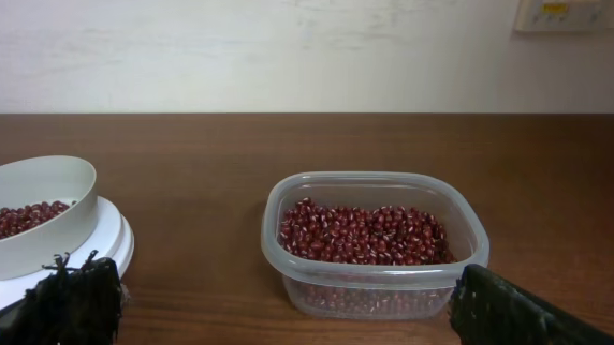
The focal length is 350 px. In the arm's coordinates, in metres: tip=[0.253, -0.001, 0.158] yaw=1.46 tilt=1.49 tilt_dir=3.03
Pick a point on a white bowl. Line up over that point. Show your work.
White bowl: at (50, 178)
Where the gripper would land: below the image
Gap right in the image ≈ -0.233 m
Gap up in the image ≈ 0.208 m
Image right, in the arm's axes = (cos(yaw), sin(yaw)) = (cos(1.46), sin(1.46)) = (0.111, 0.994)
Image up, in the arm's axes = (-sin(yaw), cos(yaw)) = (-0.994, 0.111)
Move = gap right · image right + gap up · image up = -0.233 · (0.111, 0.994) + 0.208 · (-0.994, 0.111) = (-0.233, -0.209) m
Goal = tip + move = (0.253, -0.001) + (-0.233, -0.209) = (0.020, -0.210) m
Length of the move = √((-0.233)² + (-0.209)²) = 0.313 m
Already lined up (within 0.02 m)? 0.313 ≥ 0.02, so no
